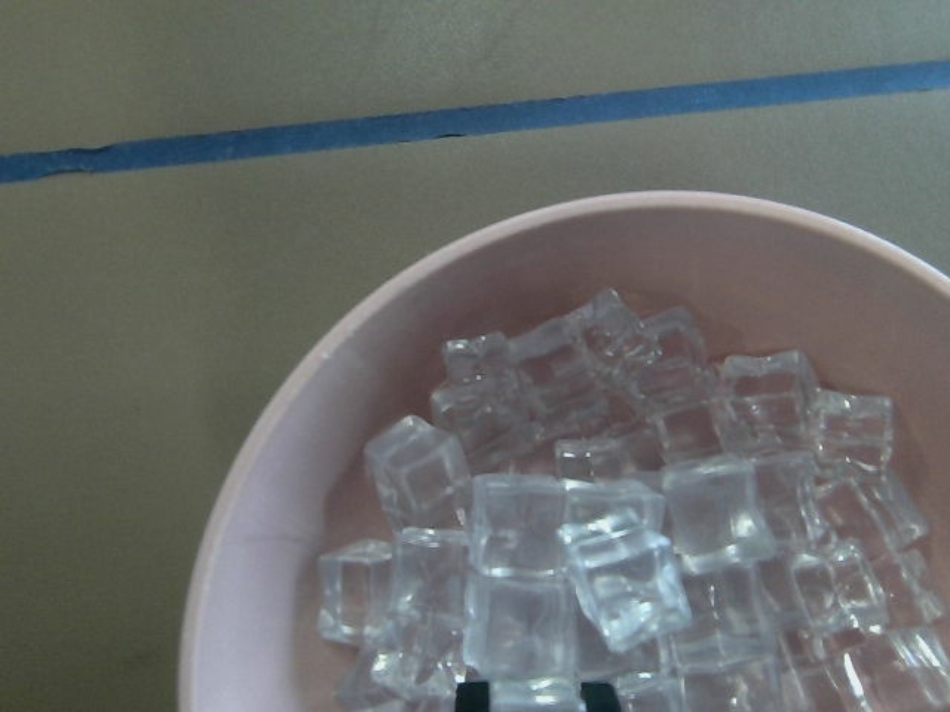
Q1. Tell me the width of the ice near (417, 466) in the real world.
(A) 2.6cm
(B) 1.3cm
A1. (A) 2.6cm

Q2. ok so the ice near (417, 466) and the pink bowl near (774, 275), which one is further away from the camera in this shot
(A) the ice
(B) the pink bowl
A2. (A) the ice

